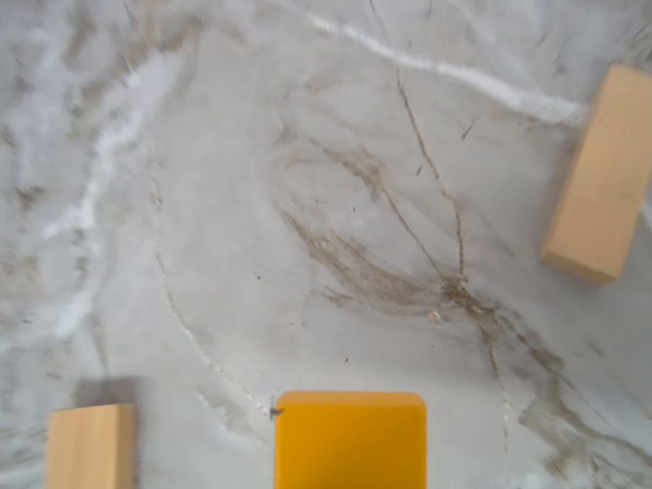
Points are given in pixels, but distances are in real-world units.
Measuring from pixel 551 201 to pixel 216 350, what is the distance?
0.161 metres

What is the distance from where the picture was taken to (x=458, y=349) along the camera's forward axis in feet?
0.611

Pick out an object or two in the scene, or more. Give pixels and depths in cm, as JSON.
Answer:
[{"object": "orange-yellow block", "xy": [350, 459], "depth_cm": 8.1}]

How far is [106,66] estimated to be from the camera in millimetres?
247

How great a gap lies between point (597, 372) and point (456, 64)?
14.7 centimetres

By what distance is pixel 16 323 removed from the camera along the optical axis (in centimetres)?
21.1

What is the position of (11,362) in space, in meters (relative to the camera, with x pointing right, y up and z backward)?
(-0.139, -0.050, -0.206)

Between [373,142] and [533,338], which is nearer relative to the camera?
[533,338]

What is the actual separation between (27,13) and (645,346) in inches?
13.40

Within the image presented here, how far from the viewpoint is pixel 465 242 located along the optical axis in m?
0.199

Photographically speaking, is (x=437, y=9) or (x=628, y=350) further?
(x=437, y=9)

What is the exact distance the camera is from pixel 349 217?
0.209 meters

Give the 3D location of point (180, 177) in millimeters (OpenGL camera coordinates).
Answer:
(-68, 29, -224)

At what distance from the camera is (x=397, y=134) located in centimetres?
21.8

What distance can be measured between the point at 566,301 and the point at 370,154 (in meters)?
0.106

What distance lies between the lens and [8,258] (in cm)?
22.1

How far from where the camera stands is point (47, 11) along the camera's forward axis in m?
0.261

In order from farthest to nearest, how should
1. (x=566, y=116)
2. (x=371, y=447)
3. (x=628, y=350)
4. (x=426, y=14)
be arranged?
(x=426, y=14), (x=566, y=116), (x=628, y=350), (x=371, y=447)
